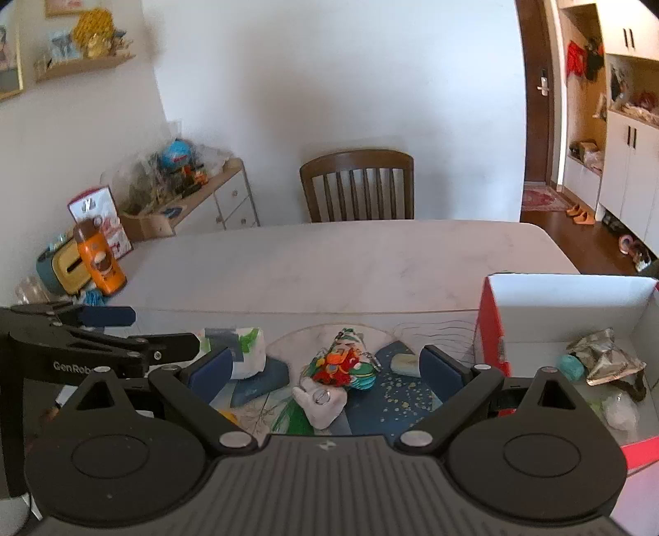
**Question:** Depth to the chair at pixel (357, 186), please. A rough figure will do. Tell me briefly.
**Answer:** Around 48 inches.

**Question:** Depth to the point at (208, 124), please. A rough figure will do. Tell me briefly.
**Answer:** Around 48 inches.

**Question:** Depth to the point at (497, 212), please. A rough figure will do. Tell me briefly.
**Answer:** Around 50 inches.

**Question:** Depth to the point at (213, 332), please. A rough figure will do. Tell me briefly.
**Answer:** Around 15 inches.

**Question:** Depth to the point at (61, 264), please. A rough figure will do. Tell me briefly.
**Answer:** Around 23 inches.

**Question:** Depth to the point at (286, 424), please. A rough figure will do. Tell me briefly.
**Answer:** Around 13 inches.

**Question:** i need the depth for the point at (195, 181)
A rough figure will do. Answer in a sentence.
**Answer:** It's about 44 inches away.

